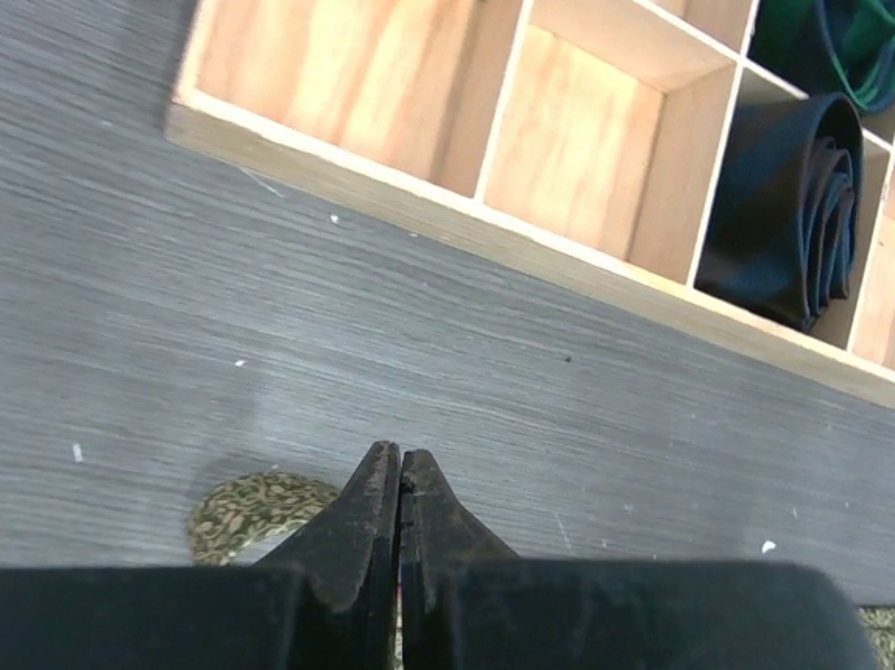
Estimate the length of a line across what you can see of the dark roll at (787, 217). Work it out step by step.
True size ~ 9.6 cm
Endpoints: (764, 317), (815, 96)
Size in the image = sqrt((815 - 764)**2 + (317 - 96)**2) = 227 px
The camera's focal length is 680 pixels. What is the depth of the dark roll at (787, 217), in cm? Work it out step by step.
Distance = focal length * true size / size in the image = 680 * 9.6 / 227 = 28.8 cm
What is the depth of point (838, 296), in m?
0.32
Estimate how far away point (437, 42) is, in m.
0.29
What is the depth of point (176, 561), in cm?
26.7
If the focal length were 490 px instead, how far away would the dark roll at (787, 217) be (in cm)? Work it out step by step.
Distance = focal length * true size / size in the image = 490 * 9.6 / 227 = 20.7 cm
